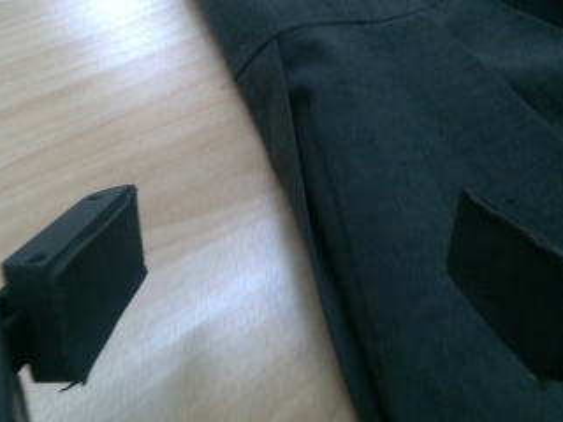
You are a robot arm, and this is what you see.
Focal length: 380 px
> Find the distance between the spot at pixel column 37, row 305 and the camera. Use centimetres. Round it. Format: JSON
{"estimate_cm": 6}
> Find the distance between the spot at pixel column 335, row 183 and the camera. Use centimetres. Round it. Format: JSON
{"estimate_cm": 18}
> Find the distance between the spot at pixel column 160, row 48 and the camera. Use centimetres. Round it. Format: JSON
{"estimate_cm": 23}
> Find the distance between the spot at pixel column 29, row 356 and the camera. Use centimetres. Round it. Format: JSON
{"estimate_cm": 6}
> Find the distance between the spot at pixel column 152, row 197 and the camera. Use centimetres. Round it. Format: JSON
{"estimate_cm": 18}
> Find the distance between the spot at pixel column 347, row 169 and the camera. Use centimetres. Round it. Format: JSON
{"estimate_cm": 18}
